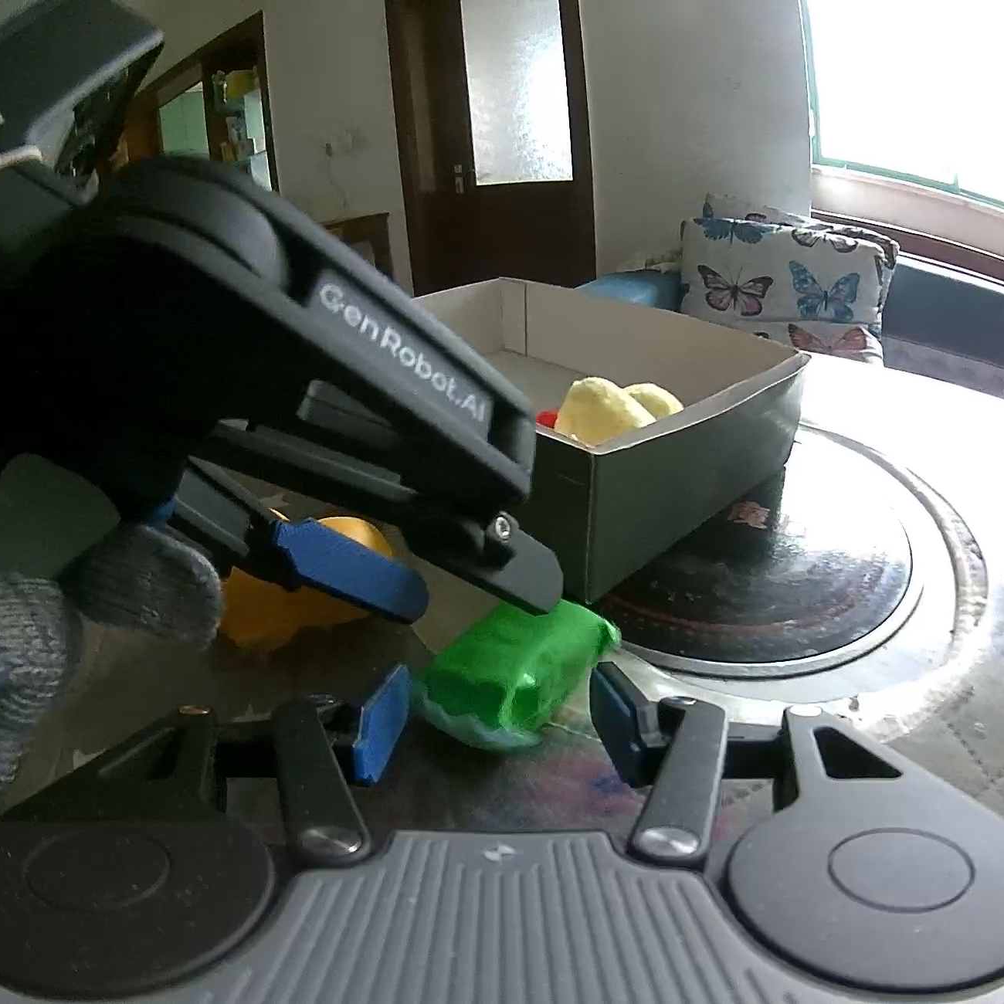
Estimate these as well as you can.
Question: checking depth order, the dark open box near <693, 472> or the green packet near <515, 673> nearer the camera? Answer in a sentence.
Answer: Pretty sure it's the green packet.

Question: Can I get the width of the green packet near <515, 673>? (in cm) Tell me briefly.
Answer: The green packet near <515, 673>: about 3.8 cm.

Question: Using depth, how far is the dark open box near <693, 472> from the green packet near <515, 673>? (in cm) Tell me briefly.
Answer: Close to 12.9 cm.

